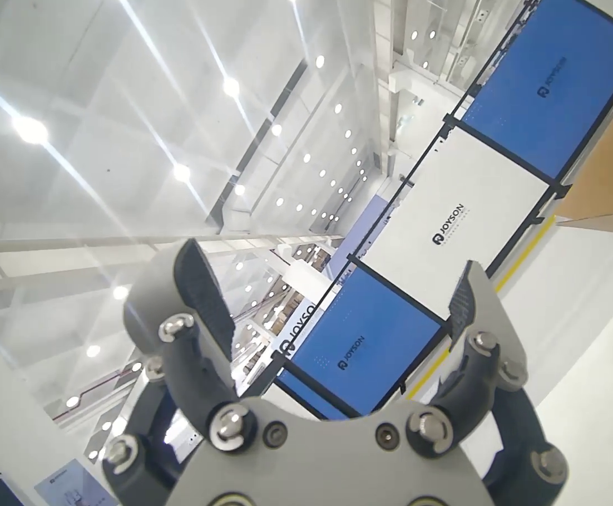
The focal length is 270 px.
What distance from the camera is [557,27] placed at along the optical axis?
178.6 centimetres

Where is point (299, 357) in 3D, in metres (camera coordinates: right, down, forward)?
(-0.067, 1.050, 2.702)

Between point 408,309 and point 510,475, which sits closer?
point 510,475

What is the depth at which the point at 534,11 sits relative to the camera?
1837 millimetres

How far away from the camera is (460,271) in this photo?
2220mm

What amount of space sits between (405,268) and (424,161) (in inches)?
37.66

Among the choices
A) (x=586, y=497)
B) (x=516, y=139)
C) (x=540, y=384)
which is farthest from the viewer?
(x=516, y=139)

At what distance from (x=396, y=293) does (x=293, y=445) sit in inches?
98.06

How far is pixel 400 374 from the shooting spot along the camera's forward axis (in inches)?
95.80

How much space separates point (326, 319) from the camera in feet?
8.52

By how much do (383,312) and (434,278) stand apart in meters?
0.55

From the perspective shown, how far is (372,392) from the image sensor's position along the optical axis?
2.51 metres

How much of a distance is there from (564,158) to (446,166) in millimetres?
949

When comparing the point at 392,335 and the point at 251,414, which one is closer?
the point at 251,414

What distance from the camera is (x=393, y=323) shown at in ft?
7.91

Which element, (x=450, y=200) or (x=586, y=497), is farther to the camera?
(x=450, y=200)

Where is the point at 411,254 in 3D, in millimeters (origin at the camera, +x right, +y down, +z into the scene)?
(943, 10, 2326)

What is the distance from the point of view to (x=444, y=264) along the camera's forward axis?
7.390 ft

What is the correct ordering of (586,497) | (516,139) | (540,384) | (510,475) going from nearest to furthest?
(510,475) < (586,497) < (540,384) < (516,139)

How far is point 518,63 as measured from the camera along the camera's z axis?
75.60 inches

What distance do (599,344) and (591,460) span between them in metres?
0.20

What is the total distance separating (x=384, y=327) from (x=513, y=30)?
283.1cm

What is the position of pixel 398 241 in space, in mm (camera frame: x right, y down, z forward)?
(830, -106, 2355)
